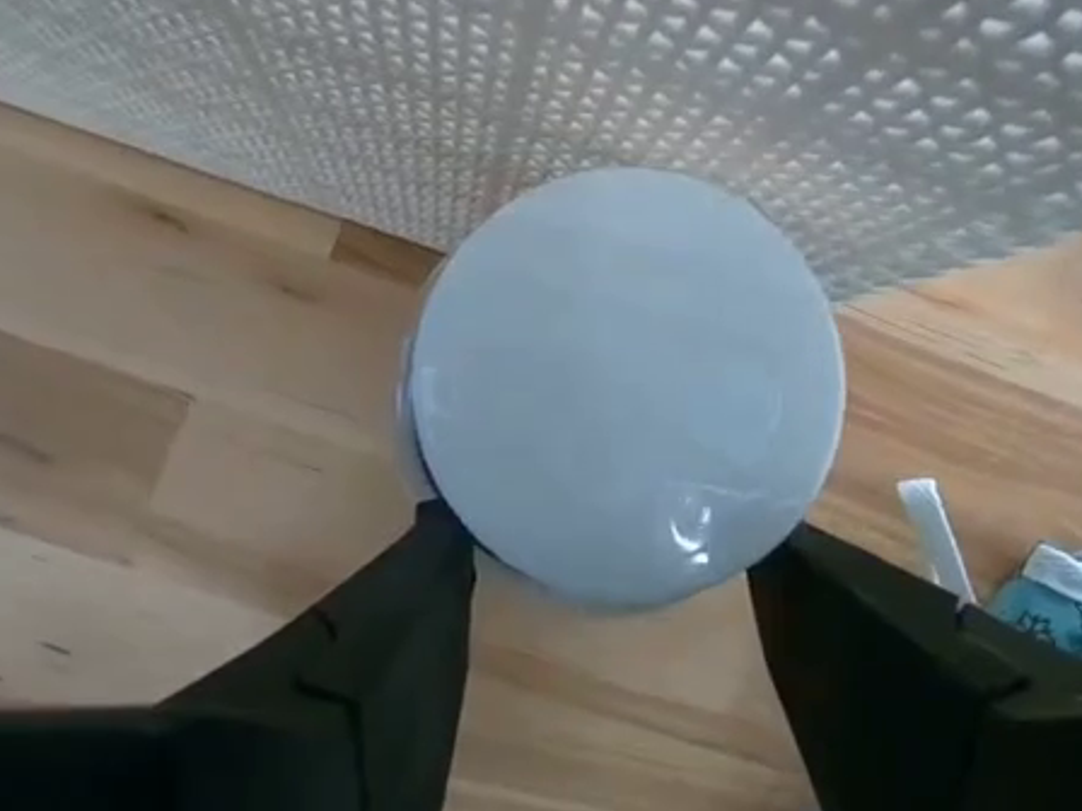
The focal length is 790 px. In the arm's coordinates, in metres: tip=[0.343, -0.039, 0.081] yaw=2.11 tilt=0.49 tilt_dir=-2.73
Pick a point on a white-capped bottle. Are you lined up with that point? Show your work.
White-capped bottle: pixel (626, 382)
Spot straight below the gripper: (625, 538)
Offset right in the picture ≈ -0.004 m
Offset up in the picture ≈ 0.019 m
Picture right, in the arm's axes = (cos(yaw), sin(yaw)) = (cos(2.11), sin(2.11)) = (-0.513, 0.858)
Picture up, in the arm's axes = (-sin(yaw), cos(yaw)) = (-0.858, -0.513)
Move = offset right × picture right + offset up × picture up = -0.004 × (-0.513, 0.858) + 0.019 × (-0.858, -0.513) = (-0.014, -0.013) m
Target = tip + move = (0.343, -0.039) + (-0.014, -0.013) = (0.329, -0.052) m
Distance to move = √((-0.014)² + (-0.013)²) = 0.019 m
Lined up (within 0.02 m)? 0.019 < 0.02, so yes
